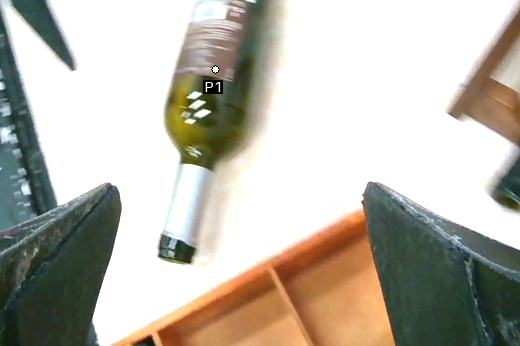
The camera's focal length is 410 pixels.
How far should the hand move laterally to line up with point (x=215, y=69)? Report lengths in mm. left: 23mm
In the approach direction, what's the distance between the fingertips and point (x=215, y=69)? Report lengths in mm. 155mm
